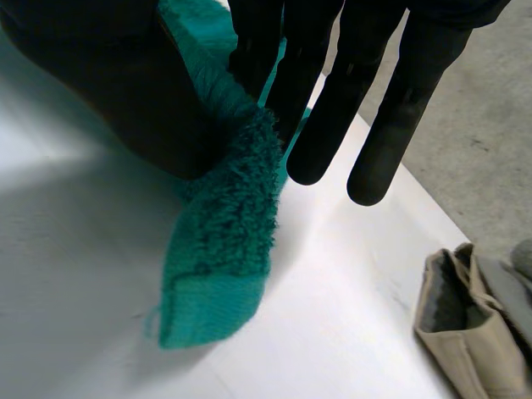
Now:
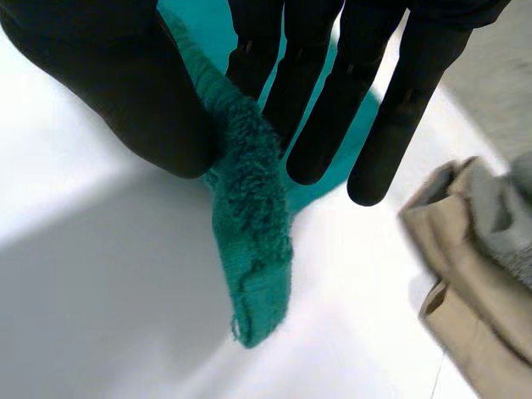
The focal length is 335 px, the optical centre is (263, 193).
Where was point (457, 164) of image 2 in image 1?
[451, 252]
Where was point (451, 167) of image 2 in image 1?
[446, 256]
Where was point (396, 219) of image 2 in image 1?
[413, 345]
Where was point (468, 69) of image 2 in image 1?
[426, 143]
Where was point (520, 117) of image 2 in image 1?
[481, 191]
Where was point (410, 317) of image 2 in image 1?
out of view
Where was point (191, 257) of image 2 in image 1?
out of view
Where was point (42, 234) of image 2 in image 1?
out of view
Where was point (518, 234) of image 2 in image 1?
out of view
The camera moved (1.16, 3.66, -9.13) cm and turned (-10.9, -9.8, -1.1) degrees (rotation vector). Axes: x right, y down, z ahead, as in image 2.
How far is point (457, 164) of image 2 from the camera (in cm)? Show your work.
Same point in image 1: (451, 252)
Lens distortion: small
Corrected for the turn = (451, 252) rotated by (10.9, 9.8, 1.1) degrees = (530, 195)
Disparity in x = 530 - 457 = 73 px
Pixels from centre = 530 - 263 = 267 px
Depth = (focal length * move right - pixels from centre * move ahead) / disparity = (335 * 1.16 - 267 * (-9.13)) / 73 = (388.6 - (-2437.71)) / 73 = 2826.31 / 73 = 38.7 cm
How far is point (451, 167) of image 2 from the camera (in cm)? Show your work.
Same point in image 1: (446, 256)
Lens distortion: small
Corrected for the turn = (446, 256) rotated by (10.9, 9.8, 1.1) degrees = (523, 199)
Disparity in x = 523 - 451 = 72 px
Pixels from centre = 523 - 263 = 260 px
Depth = (focal length * move right - pixels from centre * move ahead) / disparity = (335 * 1.16 - 260 * (-9.13)) / 72 = (388.6 - (-2373.8)) / 72 = 2762.4 / 72 = 38.4 cm
